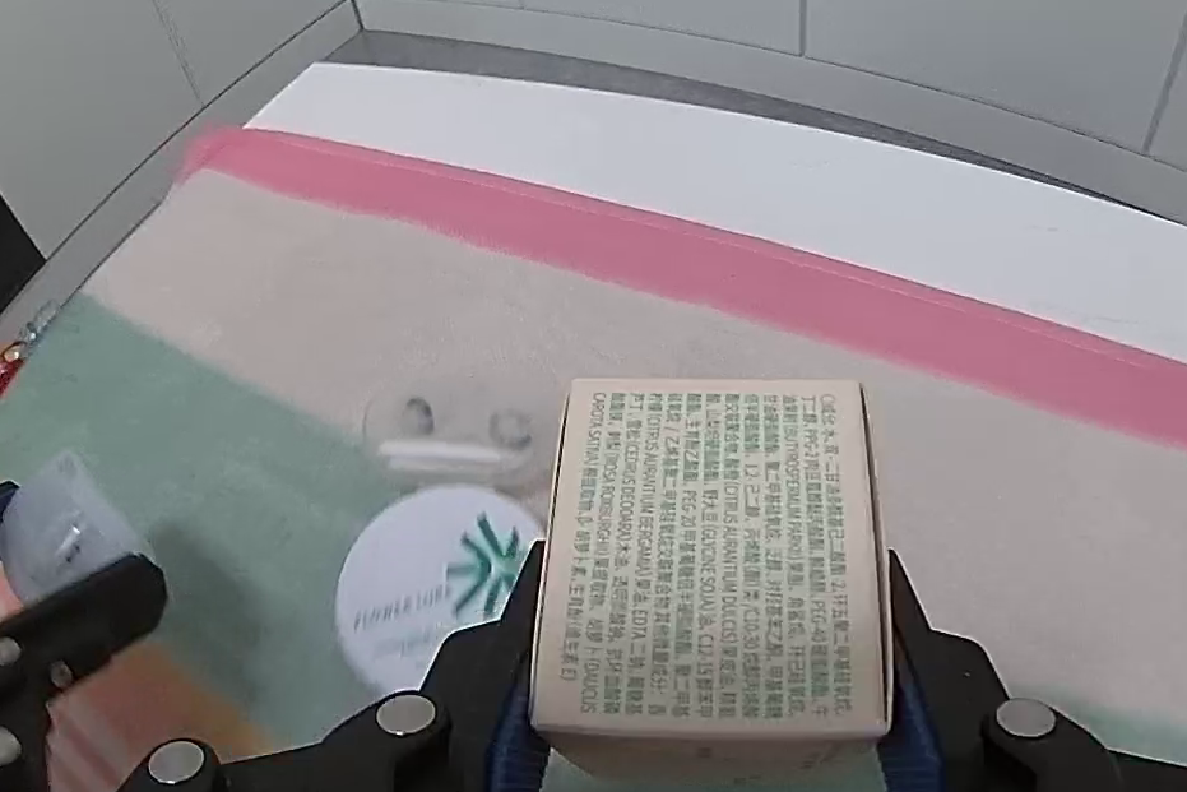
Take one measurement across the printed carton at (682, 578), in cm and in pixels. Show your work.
Real size ≈ 4.2 cm
Endpoints: (542, 578), (888, 578)
Apparent size = 888 - 542 = 346 px
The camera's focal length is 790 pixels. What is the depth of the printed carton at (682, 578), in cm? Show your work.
Depth = focal length * real size / apparent size = 790 * 4.2 / 346 = 9.6 cm
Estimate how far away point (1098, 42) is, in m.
0.768
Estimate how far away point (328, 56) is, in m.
1.268
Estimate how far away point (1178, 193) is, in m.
0.852
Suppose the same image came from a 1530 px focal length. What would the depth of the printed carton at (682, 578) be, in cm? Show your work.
Depth = focal length * real size / apparent size = 1530 * 4.2 / 346 = 18.6 cm
